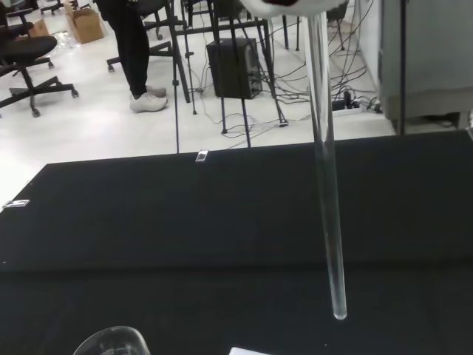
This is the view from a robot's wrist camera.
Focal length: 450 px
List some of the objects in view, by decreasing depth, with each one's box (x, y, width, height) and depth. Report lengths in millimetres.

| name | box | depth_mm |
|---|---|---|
| cardboard box | [64, 1, 39, 43] | 4886 |
| black office chair | [0, 31, 78, 87] | 3243 |
| black computer tower | [207, 38, 55, 61] | 3038 |
| black tripod | [398, 0, 11, 135] | 2224 |
| metal clip | [196, 150, 13, 13] | 891 |
| metal clip | [4, 200, 26, 9] | 837 |

